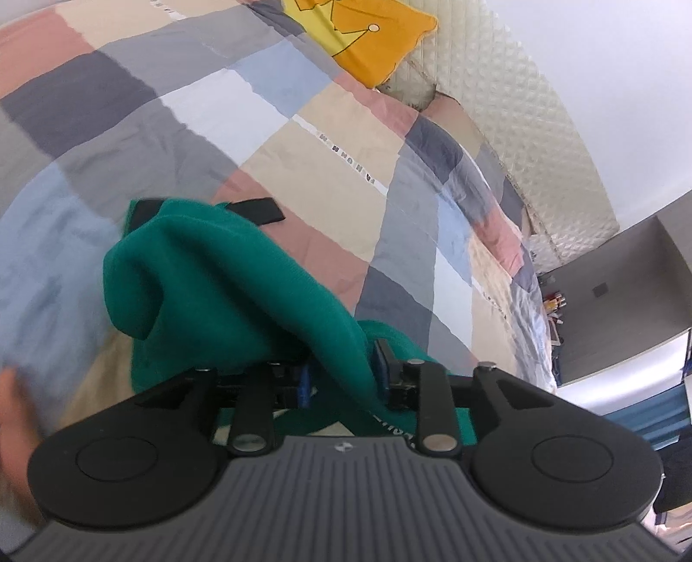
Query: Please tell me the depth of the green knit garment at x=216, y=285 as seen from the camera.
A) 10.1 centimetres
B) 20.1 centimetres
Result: A
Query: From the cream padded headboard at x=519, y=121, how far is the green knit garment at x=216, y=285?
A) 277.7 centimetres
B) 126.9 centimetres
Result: B
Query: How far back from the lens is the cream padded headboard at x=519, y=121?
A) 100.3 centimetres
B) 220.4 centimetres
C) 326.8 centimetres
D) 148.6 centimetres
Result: A
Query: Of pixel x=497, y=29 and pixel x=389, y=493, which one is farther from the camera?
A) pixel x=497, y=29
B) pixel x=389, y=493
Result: A
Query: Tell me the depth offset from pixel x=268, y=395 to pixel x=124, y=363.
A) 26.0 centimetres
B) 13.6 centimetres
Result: B
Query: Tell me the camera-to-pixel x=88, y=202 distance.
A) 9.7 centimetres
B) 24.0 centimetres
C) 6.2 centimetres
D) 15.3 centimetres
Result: B
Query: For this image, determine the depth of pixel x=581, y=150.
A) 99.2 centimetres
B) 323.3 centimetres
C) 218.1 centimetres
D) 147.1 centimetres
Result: A
